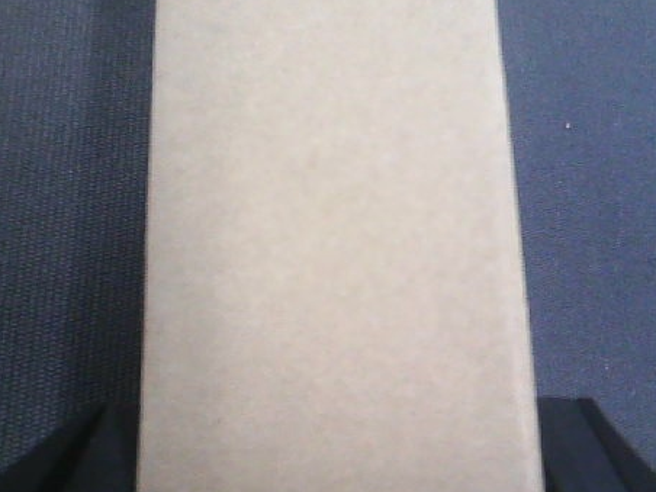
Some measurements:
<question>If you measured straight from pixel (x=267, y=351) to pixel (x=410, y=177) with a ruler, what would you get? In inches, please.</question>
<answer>approx 1.1 inches</answer>
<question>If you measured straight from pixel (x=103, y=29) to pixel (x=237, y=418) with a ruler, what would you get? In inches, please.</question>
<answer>approx 6.8 inches</answer>
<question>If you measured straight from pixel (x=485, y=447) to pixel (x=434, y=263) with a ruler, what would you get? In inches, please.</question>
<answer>approx 0.9 inches</answer>
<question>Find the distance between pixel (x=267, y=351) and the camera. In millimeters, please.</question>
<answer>It's roughly 84 millimeters from the lens.</answer>
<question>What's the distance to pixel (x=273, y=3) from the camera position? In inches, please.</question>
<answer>About 3.9 inches from the camera.</answer>
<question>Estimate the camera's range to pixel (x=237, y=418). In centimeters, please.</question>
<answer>Depth: 8.3 centimeters.</answer>
